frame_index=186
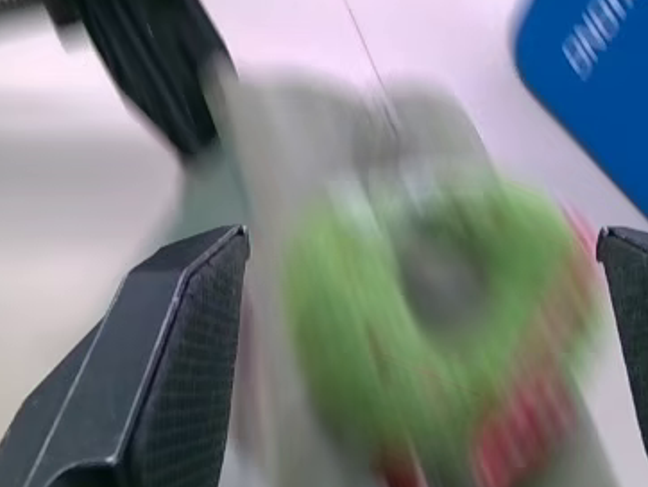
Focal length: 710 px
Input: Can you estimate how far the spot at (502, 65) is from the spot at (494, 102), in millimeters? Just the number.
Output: 62
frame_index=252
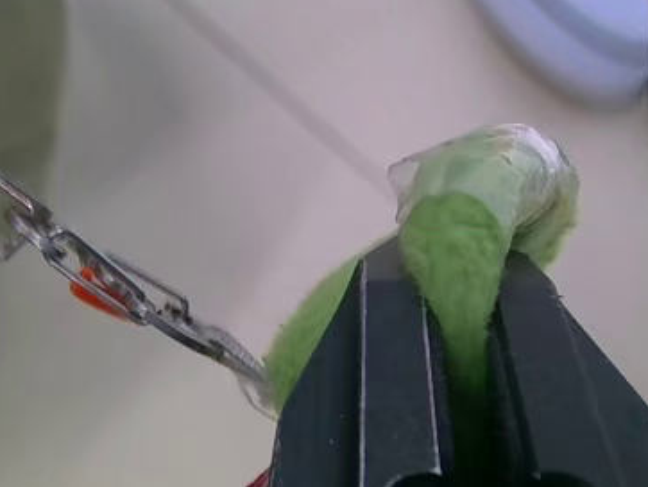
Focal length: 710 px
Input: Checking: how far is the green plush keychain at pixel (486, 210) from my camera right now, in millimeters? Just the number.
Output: 75
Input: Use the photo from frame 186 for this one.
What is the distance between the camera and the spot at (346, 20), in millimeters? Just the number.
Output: 541
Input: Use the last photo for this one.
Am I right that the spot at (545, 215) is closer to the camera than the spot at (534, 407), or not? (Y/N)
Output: N
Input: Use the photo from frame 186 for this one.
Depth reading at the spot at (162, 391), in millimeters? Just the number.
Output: 67
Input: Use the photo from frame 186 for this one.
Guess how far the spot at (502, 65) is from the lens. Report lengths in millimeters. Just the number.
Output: 586
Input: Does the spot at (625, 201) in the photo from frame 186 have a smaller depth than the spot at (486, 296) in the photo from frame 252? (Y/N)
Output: N
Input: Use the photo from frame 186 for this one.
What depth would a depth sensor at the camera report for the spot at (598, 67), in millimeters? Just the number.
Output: 513
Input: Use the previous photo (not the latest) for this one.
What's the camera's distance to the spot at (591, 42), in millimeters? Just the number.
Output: 512
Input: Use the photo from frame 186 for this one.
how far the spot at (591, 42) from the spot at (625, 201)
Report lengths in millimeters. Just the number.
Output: 122
